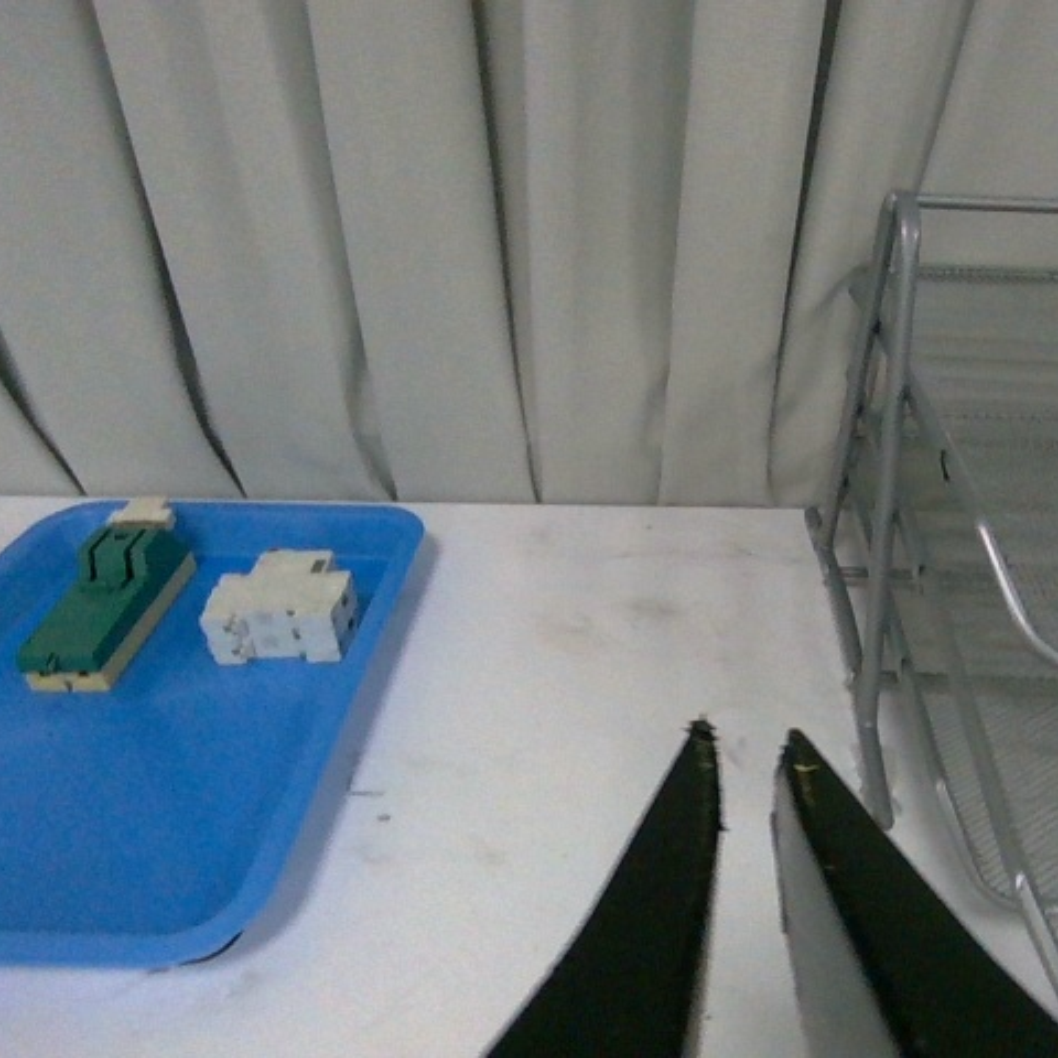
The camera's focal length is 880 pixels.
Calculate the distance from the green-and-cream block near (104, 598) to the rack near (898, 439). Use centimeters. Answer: 45.7 centimetres
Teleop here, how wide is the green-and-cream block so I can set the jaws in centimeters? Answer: 5.4 centimetres
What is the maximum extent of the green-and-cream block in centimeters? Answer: 12.8 centimetres
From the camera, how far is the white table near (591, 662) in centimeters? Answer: 52.4 centimetres
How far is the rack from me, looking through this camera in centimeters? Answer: 41.7 centimetres
